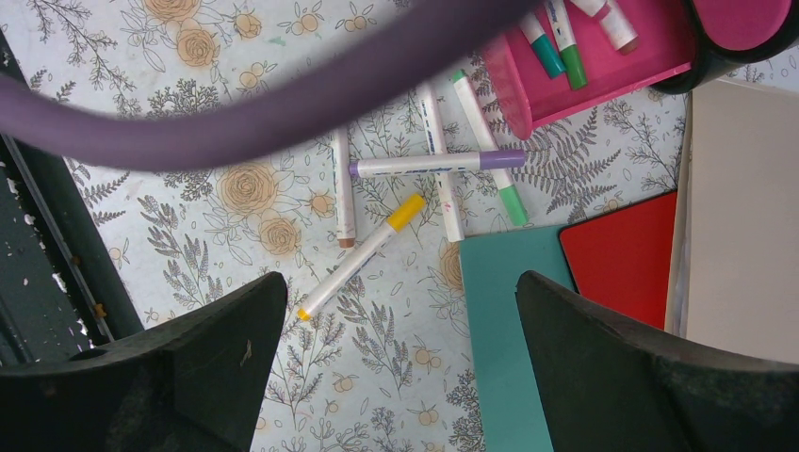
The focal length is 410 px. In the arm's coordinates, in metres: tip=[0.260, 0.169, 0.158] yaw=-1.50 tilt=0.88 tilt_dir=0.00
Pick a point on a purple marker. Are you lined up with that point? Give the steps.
Purple marker: at (497, 159)
Going straight down, the gripper lands at: (386, 256)
Error right in the picture ≈ 0.076 m
Error up in the picture ≈ 0.068 m
Picture right, in the arm's axes = (cos(yaw), sin(yaw)) = (cos(-1.50), sin(-1.50)) = (0.071, -0.997)
Picture up, in the arm's axes = (-sin(yaw), cos(yaw)) = (0.997, 0.071)
Move = error right × picture right + error up × picture up = 0.076 × (0.071, -0.997) + 0.068 × (0.997, 0.071) = (0.073, -0.071) m
New position = tip + move = (0.260, 0.169) + (0.073, -0.071) = (0.333, 0.098) m
Distance to move = √(0.073² + (-0.071)²) = 0.102 m
Lined up (within 0.02 m)? 0.102 ≥ 0.02, so no
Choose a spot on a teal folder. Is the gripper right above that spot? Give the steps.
Teal folder: at (497, 254)
Going straight down, the gripper lands at: (386, 256)
Error right in the picture ≈ 0.084 m
Error up in the picture ≈ 0.001 m
Picture right, in the arm's axes = (cos(yaw), sin(yaw)) = (cos(-1.50), sin(-1.50)) = (0.071, -0.997)
Picture up, in the arm's axes = (-sin(yaw), cos(yaw)) = (0.997, 0.071)
Move = error right × picture right + error up × picture up = 0.084 × (0.071, -0.997) + 0.001 × (0.997, 0.071) = (0.007, -0.084) m
New position = tip + move = (0.260, 0.169) + (0.007, -0.084) = (0.267, 0.085) m
Distance to move = √(0.007² + (-0.084)²) = 0.084 m
Lined up (within 0.02 m)? 0.084 ≥ 0.02, so no
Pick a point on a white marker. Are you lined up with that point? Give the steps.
White marker: at (356, 259)
Going straight down, the gripper lands at: (386, 256)
Error right in the picture ≈ -0.022 m
Error up in the picture ≈ -0.001 m
Picture right, in the arm's axes = (cos(yaw), sin(yaw)) = (cos(-1.50), sin(-1.50)) = (0.071, -0.997)
Picture up, in the arm's axes = (-sin(yaw), cos(yaw)) = (0.997, 0.071)
Move = error right × picture right + error up × picture up = -0.022 × (0.071, -0.997) + (-0.001) × (0.997, 0.071) = (-0.003, 0.022) m
New position = tip + move = (0.260, 0.169) + (-0.003, 0.022) = (0.257, 0.191) m
Distance to move = √((-0.003)² + 0.022²) = 0.022 m
Lined up (within 0.02 m)? 0.022 ≥ 0.02, so no
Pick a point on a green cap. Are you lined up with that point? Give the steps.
Green cap: at (509, 193)
Going straight down, the gripper lands at: (386, 256)
Error right in the picture ≈ 0.091 m
Error up in the picture ≈ 0.047 m
Picture right, in the arm's axes = (cos(yaw), sin(yaw)) = (cos(-1.50), sin(-1.50)) = (0.071, -0.997)
Picture up, in the arm's axes = (-sin(yaw), cos(yaw)) = (0.997, 0.071)
Move = error right × picture right + error up × picture up = 0.091 × (0.071, -0.997) + 0.047 × (0.997, 0.071) = (0.053, -0.087) m
New position = tip + move = (0.260, 0.169) + (0.053, -0.087) = (0.313, 0.082) m
Distance to move = √(0.053² + (-0.087)²) = 0.102 m
Lined up (within 0.02 m)? 0.102 ≥ 0.02, so no
